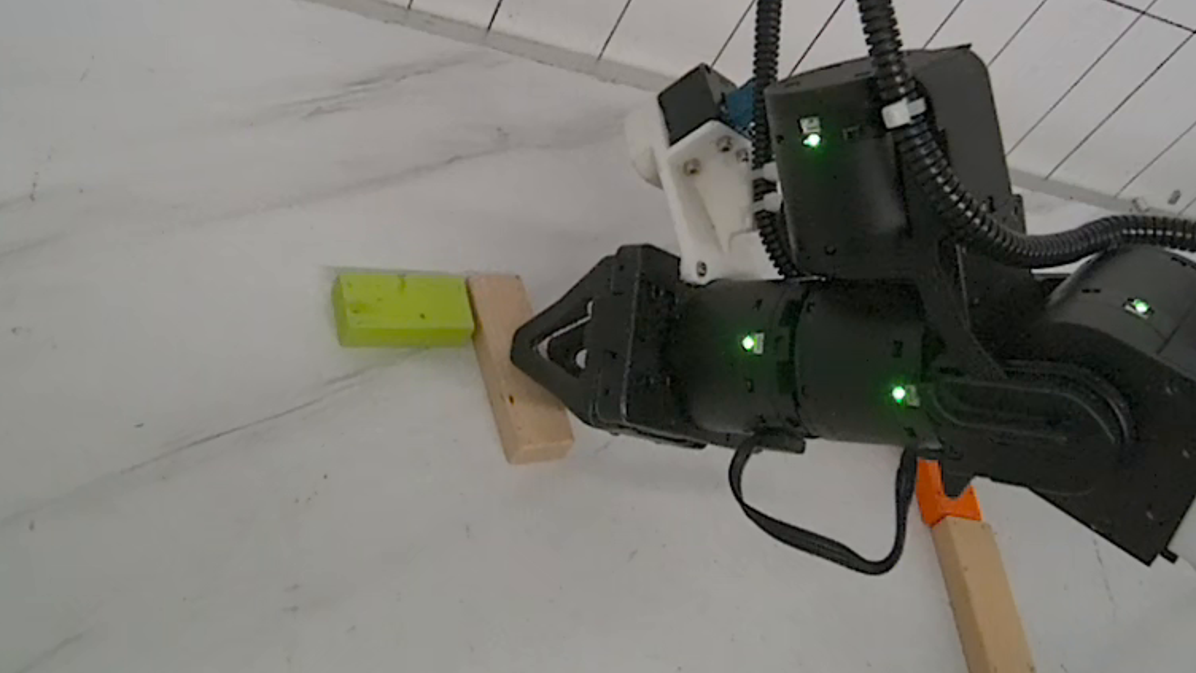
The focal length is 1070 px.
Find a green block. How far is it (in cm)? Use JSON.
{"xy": [398, 307], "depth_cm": 47.7}
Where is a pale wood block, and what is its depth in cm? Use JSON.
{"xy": [970, 560], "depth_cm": 54.1}
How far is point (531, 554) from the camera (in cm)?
45.4
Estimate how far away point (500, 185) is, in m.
0.567
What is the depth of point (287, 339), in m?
0.464
